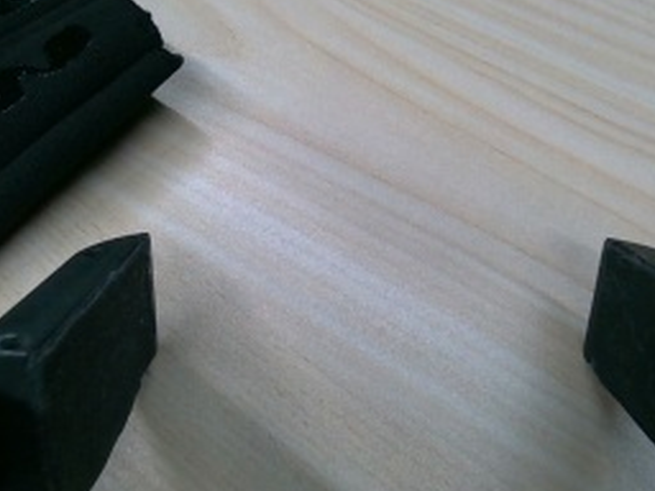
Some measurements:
Guess how far point (587, 318) is from the lens. Answer in centimetres. Approximately 10.9 cm.
What's the z-distance of point (121, 336) from the camera? Answer in centimetres. Approximately 7.6 cm.
Point (80, 484): less than 15 cm from camera? Yes.
Which is the closer of the two, point (497, 487) or point (42, 446)? Point (42, 446).
Find the distance between point (198, 402) and the camera. Answer in centimetres. Approximately 10.0 cm.
